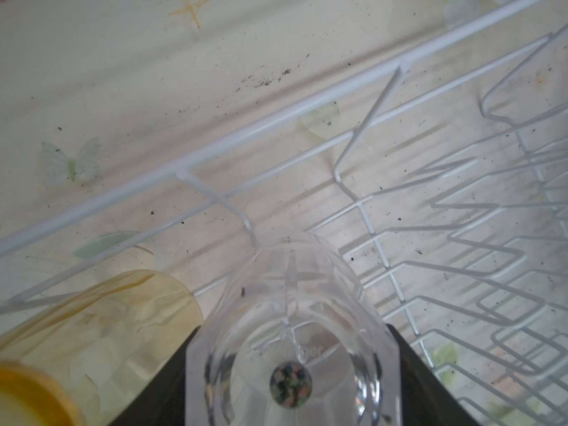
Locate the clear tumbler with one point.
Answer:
(291, 288)

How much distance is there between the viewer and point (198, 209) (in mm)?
190

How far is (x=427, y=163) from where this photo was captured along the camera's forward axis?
0.655 feet

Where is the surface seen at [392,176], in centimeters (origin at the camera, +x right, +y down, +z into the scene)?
(9.2, -3.0, 19.8)

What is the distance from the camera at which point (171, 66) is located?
0.190 m

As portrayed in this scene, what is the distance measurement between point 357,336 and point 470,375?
0.201 meters

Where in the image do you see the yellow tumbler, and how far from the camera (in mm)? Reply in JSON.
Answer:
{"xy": [103, 324], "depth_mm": 103}

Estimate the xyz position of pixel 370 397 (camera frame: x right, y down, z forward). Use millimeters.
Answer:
(24, 48, 68)

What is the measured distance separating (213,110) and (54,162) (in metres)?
0.122

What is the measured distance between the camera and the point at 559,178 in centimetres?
20.5

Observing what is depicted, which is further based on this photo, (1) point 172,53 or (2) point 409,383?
(1) point 172,53

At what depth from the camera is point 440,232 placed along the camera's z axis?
200 millimetres

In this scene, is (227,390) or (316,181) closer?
(227,390)

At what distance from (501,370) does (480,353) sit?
0.082 feet

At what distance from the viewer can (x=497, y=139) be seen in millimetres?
203

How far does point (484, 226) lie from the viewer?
20.1 centimetres

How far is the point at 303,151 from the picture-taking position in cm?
19.5

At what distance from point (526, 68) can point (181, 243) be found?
1.098 ft
